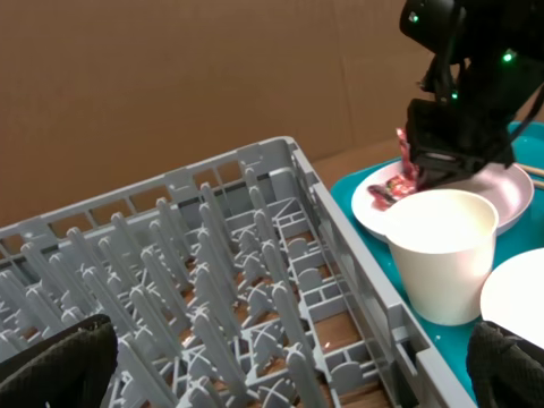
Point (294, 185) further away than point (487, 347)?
yes
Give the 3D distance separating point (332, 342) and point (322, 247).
3.9 in
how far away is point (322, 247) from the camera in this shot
14.4 in
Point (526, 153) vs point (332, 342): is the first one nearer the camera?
no
